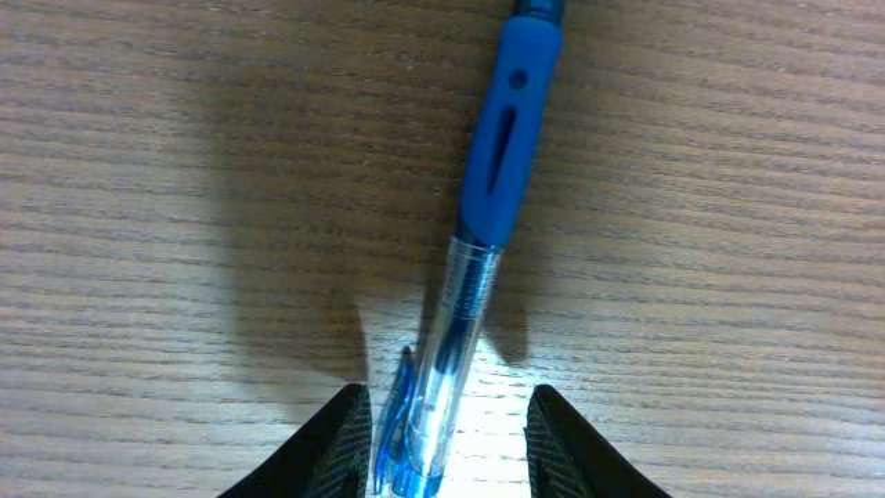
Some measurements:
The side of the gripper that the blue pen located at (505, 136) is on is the right.
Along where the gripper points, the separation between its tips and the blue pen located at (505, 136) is 11 millimeters.
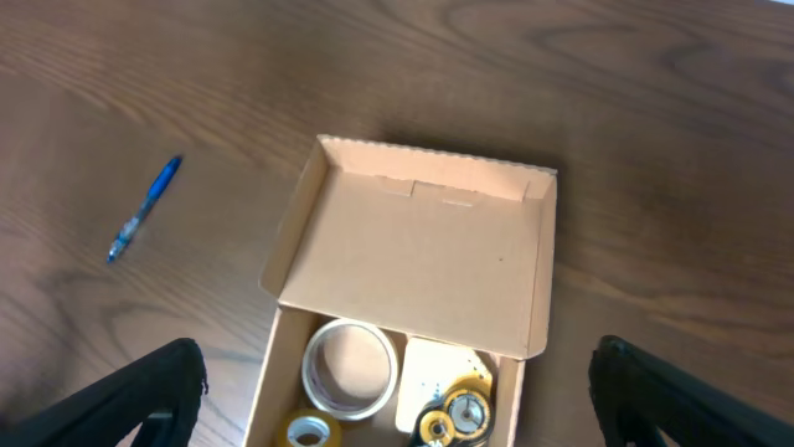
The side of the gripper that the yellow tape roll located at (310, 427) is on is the left.
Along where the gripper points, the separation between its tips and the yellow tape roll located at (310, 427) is 168 millimeters.
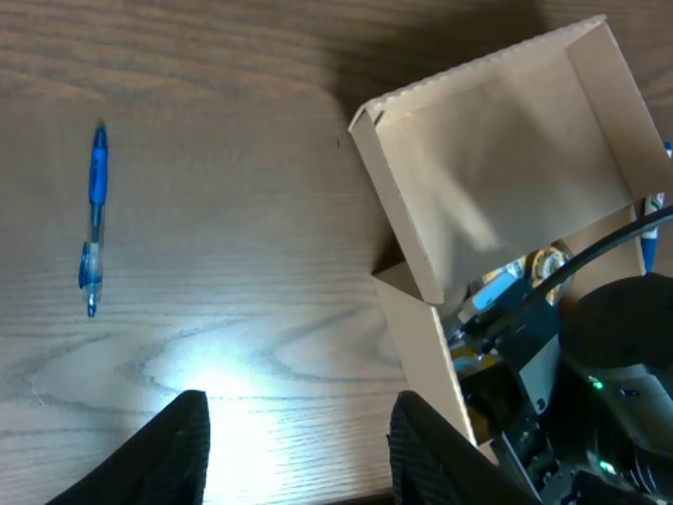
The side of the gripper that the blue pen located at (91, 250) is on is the left.
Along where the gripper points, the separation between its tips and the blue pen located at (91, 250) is 240 millimeters.
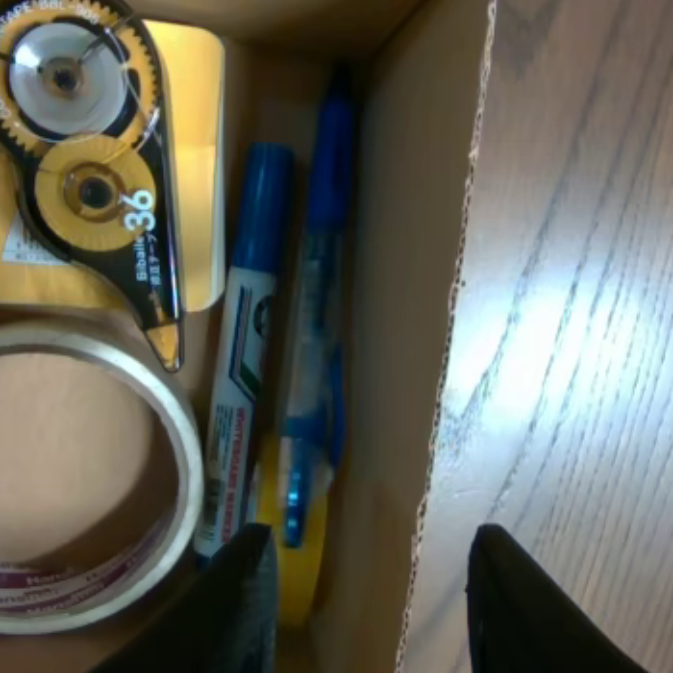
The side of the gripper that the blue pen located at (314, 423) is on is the left.
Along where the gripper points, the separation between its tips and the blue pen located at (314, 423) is 87 millimeters.
